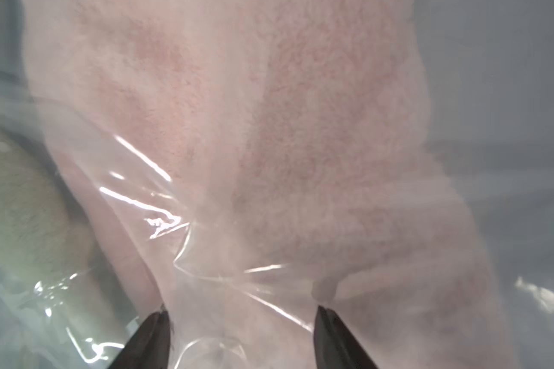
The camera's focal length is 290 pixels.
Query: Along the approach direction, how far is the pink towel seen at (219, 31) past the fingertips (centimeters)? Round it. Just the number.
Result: 3
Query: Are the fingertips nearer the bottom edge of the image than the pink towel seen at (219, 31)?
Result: yes
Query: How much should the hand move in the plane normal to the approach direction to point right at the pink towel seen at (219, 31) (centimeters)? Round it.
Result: 1 to the left, then 8 up
